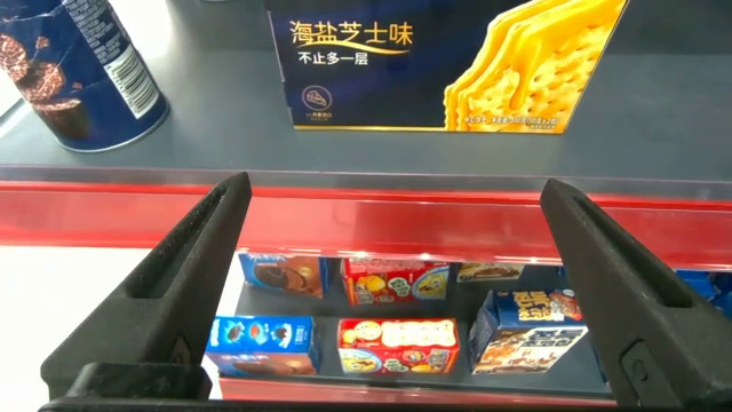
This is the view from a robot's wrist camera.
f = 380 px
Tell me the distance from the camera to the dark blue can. roughly 0.178 m
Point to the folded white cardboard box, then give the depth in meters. not visible
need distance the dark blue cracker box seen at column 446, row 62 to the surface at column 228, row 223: roughly 0.127 m
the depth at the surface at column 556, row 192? roughly 0.116 m
